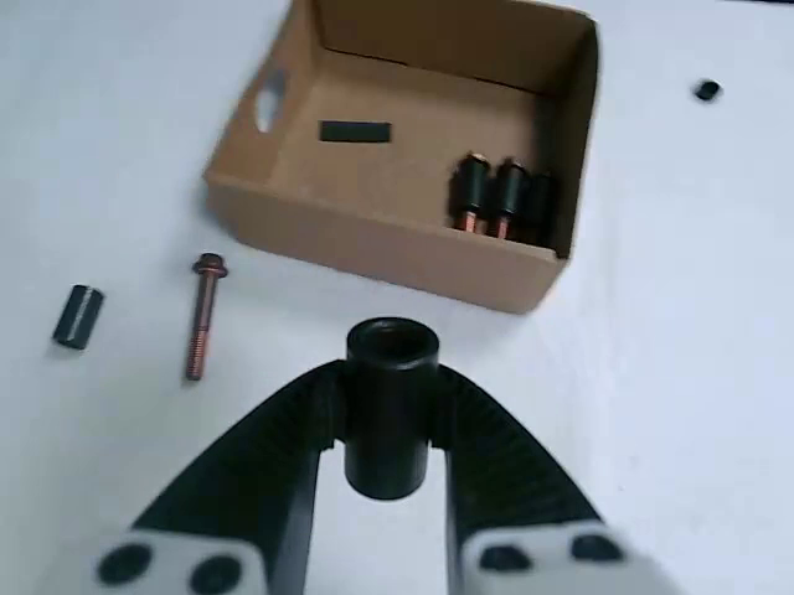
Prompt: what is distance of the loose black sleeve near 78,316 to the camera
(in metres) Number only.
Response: 0.311

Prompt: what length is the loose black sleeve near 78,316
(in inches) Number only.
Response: 1.4

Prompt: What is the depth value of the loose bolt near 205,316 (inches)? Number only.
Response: 12.5

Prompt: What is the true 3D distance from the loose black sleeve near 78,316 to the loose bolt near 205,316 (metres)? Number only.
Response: 0.068

